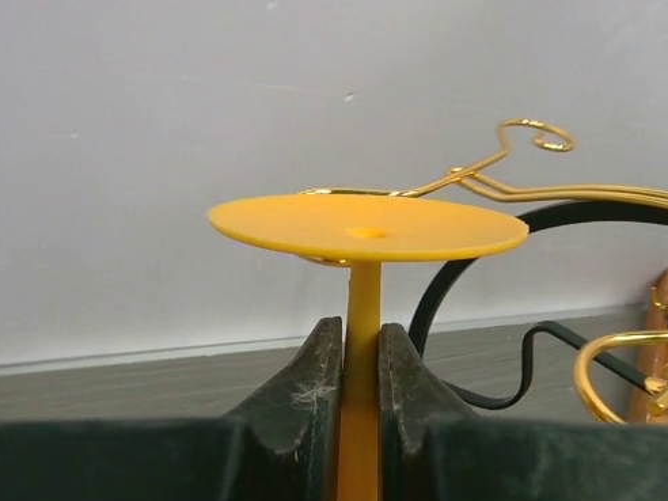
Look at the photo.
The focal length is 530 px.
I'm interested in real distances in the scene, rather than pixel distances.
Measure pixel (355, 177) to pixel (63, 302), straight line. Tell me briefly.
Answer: Straight-line distance, pixel (355, 177) to pixel (63, 302): 0.258 meters.
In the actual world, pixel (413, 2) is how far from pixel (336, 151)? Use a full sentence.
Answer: The straight-line distance between pixel (413, 2) and pixel (336, 151) is 0.124 meters.
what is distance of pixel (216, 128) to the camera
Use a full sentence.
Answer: The camera's distance to pixel (216, 128) comes out to 0.395 meters.
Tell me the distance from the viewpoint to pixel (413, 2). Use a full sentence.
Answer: The depth of pixel (413, 2) is 0.387 meters.
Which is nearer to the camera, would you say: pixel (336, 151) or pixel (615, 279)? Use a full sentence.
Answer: From the camera's viewpoint, the closer of pixel (336, 151) and pixel (615, 279) is pixel (336, 151).
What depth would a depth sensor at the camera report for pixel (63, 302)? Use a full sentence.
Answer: The camera sees pixel (63, 302) at a depth of 0.435 meters.
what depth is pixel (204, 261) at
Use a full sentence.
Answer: The camera is separated from pixel (204, 261) by 0.455 meters.
